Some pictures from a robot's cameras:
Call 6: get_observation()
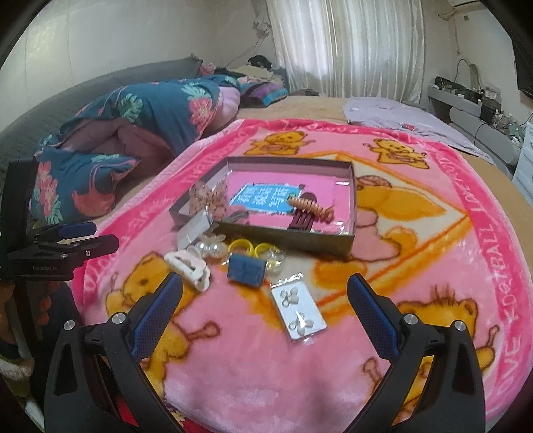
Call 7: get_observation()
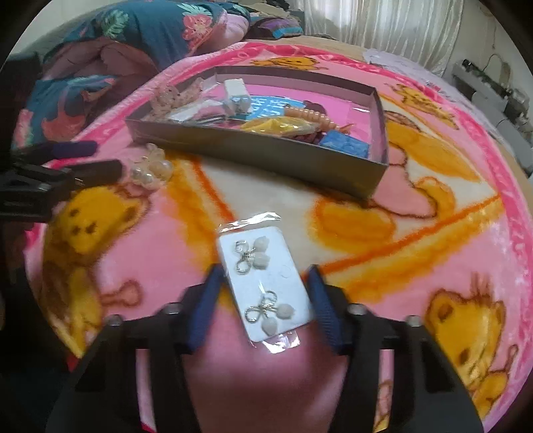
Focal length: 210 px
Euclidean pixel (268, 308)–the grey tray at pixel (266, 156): 118 mm
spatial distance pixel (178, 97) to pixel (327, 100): 225 mm
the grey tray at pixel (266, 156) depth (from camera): 164 mm
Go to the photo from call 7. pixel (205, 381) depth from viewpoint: 83 mm
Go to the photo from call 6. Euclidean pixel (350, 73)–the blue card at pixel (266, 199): 2635 mm
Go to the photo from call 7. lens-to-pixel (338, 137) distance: 166 mm
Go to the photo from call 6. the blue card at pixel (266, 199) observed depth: 378 mm
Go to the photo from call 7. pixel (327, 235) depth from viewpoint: 138 mm
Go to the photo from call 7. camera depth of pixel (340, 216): 149 mm
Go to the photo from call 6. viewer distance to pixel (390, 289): 207 mm
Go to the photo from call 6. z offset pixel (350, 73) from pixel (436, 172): 1549 mm
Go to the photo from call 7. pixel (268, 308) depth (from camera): 101 mm
